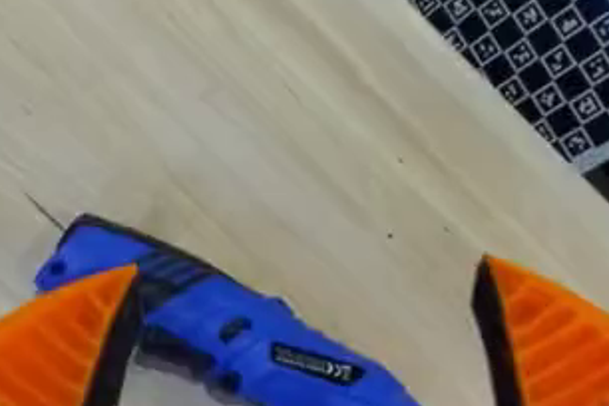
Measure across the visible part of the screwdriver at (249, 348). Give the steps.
True size: about 5.0 cm
Edge pixels: (227, 394), (274, 300)
Size in the image = sqrt((274 - 227)^2 + (394 - 300)^2) = 105 px
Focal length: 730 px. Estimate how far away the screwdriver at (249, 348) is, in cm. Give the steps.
Depth = focal length * true size / size in the image = 730 * 5.0 / 105 = 34.8 cm
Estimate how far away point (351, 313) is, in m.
0.421
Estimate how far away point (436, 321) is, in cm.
44.7
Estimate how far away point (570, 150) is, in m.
1.456
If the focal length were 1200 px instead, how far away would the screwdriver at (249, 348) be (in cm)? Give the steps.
Depth = focal length * true size / size in the image = 1200 * 5.0 / 105 = 57.1 cm
